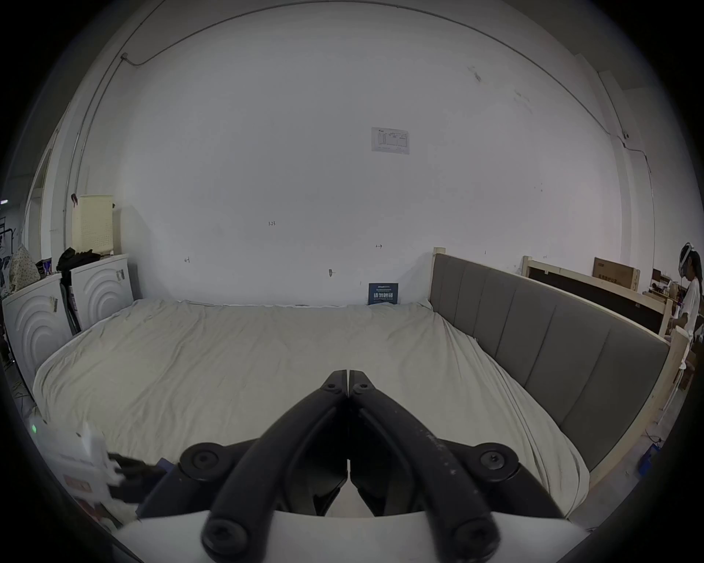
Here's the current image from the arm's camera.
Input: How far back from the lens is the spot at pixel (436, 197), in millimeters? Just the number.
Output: 1115
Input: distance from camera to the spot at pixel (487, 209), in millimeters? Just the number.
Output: 1140
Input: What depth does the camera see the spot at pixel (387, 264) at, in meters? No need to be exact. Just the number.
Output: 1.20
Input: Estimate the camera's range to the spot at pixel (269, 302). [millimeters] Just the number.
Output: 1197
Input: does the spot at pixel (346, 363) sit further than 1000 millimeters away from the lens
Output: no
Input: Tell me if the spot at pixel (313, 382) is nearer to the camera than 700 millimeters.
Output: yes
